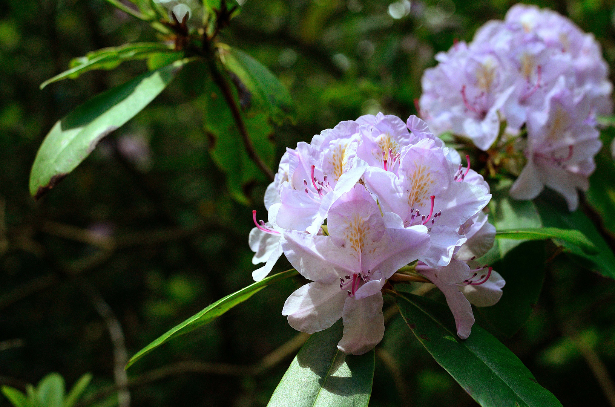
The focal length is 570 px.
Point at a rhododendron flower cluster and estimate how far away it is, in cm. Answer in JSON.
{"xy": [374, 225], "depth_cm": 27.7}
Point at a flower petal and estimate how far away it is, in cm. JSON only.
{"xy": [454, 303], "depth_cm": 29.7}
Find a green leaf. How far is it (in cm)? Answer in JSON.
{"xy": [211, 313], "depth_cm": 29.4}
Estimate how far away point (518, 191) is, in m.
0.406
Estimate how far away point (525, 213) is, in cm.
40.7
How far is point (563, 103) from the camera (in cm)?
41.1
